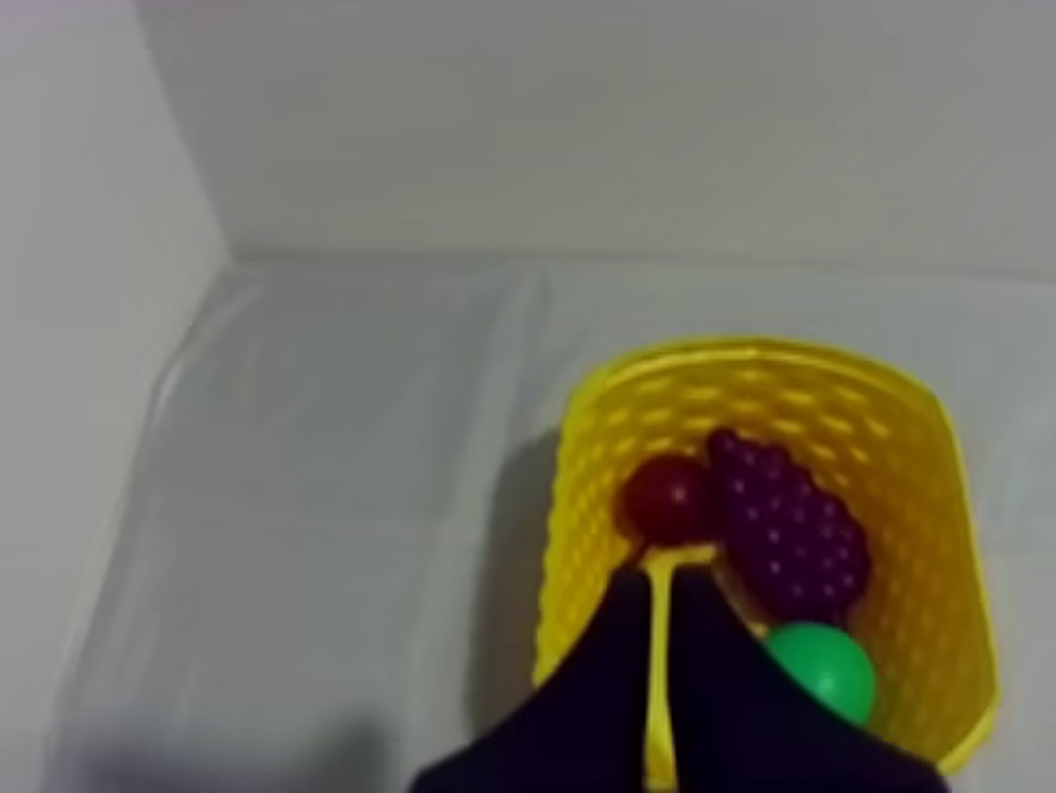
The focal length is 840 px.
Question: In the real world, how wide is the small red fruit @ <666, 498>? (Unit: mm) No need to be exact. Answer in JSON.
Answer: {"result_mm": 52}

Question: Compute the depth of the yellow basket @ <921, 446> in camera coordinates. (Unit: mm) No need to be exact. Answer in JSON.
Answer: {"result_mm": 410}

